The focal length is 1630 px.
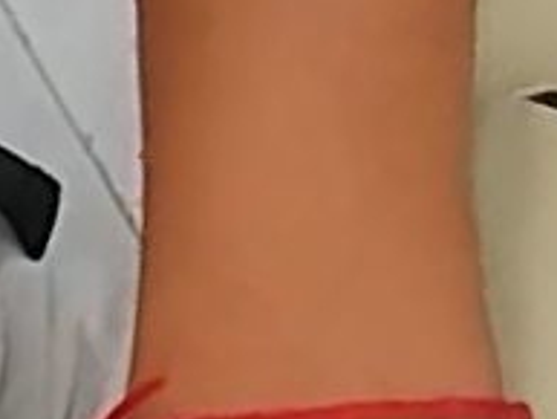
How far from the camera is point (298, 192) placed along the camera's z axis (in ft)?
0.826

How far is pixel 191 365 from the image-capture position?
24.3 cm

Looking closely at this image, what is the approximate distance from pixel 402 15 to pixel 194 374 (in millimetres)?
67

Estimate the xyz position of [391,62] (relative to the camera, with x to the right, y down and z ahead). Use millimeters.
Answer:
(18, -24, 260)

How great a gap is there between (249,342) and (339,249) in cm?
2.0

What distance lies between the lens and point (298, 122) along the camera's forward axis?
0.834ft

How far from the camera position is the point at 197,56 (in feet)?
0.843

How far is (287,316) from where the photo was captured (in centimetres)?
24.5

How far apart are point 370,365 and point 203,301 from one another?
27mm

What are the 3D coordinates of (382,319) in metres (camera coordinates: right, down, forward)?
(0.016, 0.017, 0.248)

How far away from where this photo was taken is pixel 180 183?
0.828 feet

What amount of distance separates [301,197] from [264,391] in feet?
0.100

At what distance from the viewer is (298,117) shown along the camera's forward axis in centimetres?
25.5

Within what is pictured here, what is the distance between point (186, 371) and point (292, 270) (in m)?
0.022

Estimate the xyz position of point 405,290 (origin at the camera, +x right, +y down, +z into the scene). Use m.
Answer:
(0.019, 0.012, 0.251)

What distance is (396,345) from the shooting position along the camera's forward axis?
9.70 inches

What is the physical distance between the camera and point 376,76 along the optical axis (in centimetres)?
25.9
